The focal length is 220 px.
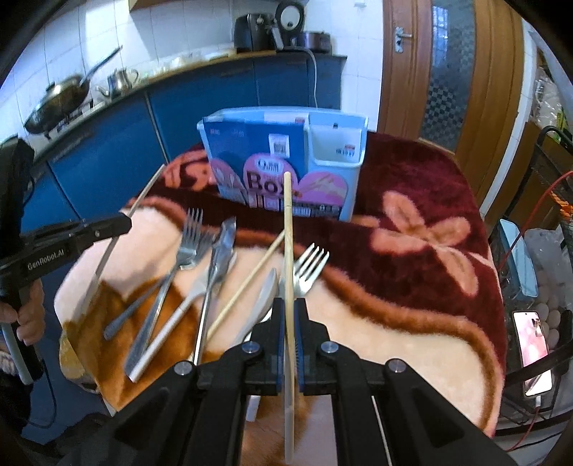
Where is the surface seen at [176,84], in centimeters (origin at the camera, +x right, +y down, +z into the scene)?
(-36.9, -55.0, 51.0)

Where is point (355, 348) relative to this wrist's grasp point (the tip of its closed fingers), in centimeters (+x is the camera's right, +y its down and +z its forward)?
(5.2, 4.2, 2.6)

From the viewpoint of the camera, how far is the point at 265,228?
24.3cm

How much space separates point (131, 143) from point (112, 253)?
20.09 inches

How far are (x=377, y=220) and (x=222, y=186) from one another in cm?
20.7

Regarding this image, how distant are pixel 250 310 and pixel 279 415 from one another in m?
0.092

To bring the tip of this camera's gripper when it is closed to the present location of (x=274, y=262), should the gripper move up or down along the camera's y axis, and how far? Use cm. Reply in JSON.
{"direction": "up", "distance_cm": 2.3}

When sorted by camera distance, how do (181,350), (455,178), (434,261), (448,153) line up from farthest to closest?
(448,153), (455,178), (434,261), (181,350)

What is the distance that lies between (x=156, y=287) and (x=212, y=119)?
19.1 centimetres

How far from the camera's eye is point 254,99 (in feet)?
2.594

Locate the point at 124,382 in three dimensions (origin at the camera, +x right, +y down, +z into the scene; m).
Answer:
(-0.154, 0.126, 0.135)

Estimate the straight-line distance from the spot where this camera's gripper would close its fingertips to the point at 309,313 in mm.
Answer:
55

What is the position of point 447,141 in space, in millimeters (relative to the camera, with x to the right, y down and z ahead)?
(984, -657, 957)

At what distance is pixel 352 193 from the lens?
0.732ft

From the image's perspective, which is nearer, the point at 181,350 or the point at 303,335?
the point at 303,335

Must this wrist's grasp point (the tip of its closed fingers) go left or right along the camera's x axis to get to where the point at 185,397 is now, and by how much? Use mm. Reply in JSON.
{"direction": "left", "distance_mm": 31}

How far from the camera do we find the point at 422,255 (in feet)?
0.672

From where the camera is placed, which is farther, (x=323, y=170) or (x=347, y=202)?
(x=347, y=202)

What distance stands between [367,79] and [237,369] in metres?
1.589

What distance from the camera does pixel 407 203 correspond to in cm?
26.3

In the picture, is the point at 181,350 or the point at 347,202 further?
the point at 347,202

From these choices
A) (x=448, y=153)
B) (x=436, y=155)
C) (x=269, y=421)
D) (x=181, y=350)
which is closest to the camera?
(x=269, y=421)

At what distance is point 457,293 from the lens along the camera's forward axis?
0.563 ft

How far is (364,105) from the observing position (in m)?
1.189

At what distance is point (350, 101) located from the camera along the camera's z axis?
4.045 ft

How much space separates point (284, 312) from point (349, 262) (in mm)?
124

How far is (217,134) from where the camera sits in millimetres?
210
